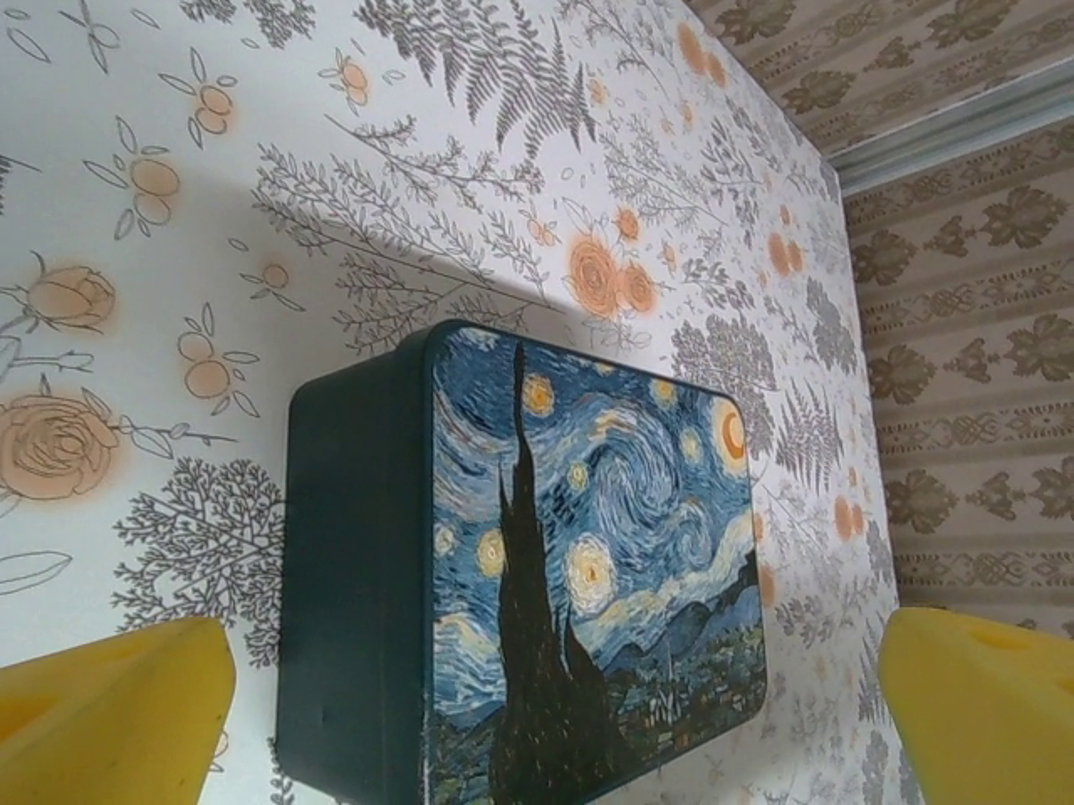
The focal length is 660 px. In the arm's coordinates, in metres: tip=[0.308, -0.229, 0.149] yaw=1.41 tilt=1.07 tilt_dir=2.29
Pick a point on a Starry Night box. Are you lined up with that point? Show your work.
Starry Night box: at (524, 596)
Going straight down, the gripper lands at: (189, 624)
Gap right in the image ≈ 0.054 m
Gap up in the image ≈ 0.007 m
Image right, in the arm's axes = (cos(yaw), sin(yaw)) = (cos(1.41), sin(1.41)) = (0.160, 0.987)
Image up, in the arm's axes = (-sin(yaw), cos(yaw)) = (-0.987, 0.160)
Move = gap right * image right + gap up * image up = 0.054 * (0.160, 0.987) + 0.007 * (-0.987, 0.160) = (0.002, 0.054) m
Target = tip + move = (0.308, -0.229) + (0.002, 0.054) = (0.310, -0.175) m
Distance to move = sqrt(0.002^2 + 0.054^2) = 0.054 m
Lined up (within 0.02 m)? 0.054 >= 0.02, so no
